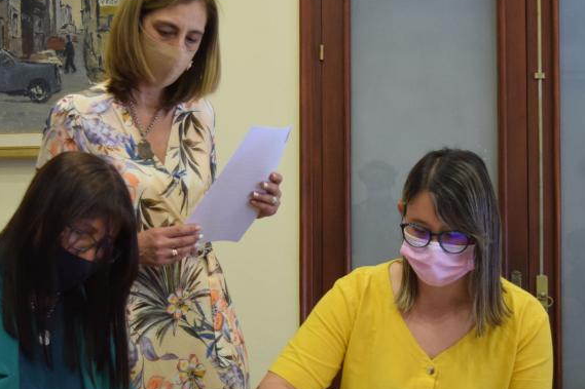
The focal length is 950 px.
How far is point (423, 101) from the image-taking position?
3441 mm

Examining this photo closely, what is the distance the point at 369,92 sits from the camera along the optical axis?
3449 millimetres

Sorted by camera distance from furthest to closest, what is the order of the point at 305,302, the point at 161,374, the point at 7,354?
the point at 305,302
the point at 161,374
the point at 7,354

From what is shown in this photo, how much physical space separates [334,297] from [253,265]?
1471mm

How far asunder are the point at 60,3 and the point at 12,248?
2.00 metres

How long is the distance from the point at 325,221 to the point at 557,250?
2.73 feet

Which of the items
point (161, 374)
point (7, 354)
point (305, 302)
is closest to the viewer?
point (7, 354)

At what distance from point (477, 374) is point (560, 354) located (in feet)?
5.61

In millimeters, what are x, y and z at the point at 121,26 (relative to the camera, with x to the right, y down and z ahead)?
(-376, -371, 2130)

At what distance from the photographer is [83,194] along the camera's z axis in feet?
5.16

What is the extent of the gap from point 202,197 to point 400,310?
0.53 metres

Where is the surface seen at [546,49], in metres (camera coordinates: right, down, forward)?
(0.91, -0.52, 3.40)

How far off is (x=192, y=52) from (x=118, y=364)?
0.78 m

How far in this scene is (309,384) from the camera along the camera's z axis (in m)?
1.84

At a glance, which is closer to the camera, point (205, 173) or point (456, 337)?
point (456, 337)

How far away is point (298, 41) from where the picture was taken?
3.40m

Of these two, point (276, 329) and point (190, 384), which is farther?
point (276, 329)

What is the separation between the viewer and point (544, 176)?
338 centimetres

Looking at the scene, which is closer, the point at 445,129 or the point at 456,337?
the point at 456,337

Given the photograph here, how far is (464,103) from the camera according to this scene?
343 cm

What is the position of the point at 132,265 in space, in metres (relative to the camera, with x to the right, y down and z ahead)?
(-0.28, 0.13, 1.70)

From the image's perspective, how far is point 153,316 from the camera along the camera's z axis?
2.03 m

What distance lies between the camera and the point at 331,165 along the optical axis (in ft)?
11.2
